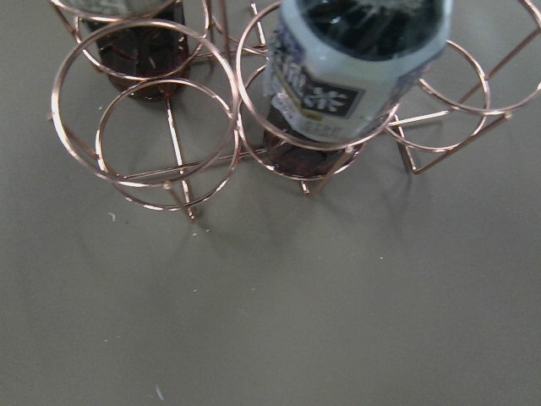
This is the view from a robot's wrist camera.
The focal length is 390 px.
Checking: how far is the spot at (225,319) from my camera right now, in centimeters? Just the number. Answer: 28
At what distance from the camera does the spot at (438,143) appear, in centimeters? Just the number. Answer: 31
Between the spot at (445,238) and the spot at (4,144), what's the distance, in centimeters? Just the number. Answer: 34
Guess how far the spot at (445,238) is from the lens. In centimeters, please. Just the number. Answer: 30
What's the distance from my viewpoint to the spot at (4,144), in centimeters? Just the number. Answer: 29
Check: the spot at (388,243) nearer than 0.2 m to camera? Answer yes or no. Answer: no
